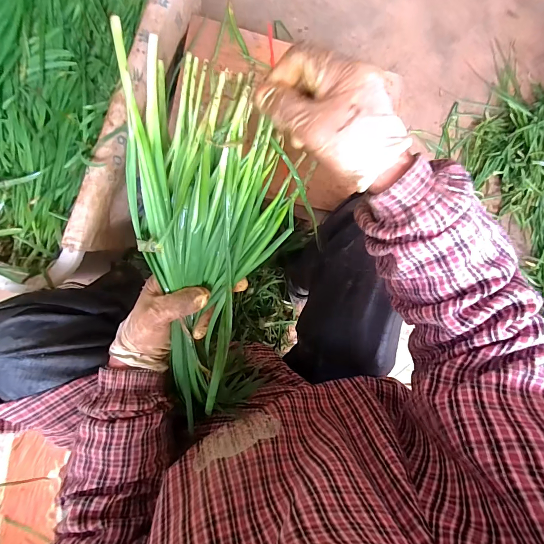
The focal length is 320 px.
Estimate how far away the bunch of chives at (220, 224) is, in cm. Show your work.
Opposite edges: (118, 16), (188, 429)
Physical size ≈ 43.8 cm
Size in the image = √((188 - 118)² + (429 - 16)²) = 419 px
Depth = focal length × physical size / size in the image = 320 × 43.8 / 419 = 33.5 cm
